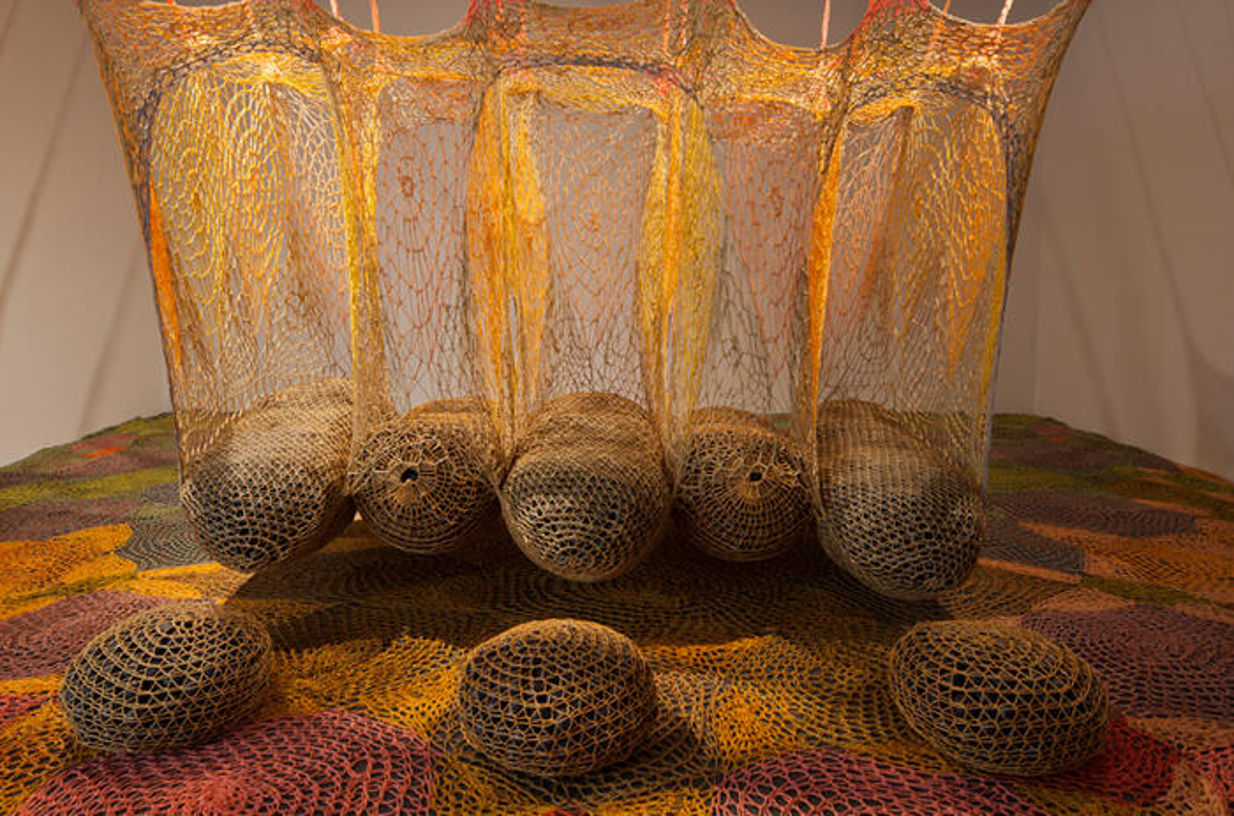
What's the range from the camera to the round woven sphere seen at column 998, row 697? 205cm.
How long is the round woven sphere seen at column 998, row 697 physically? 48cm.
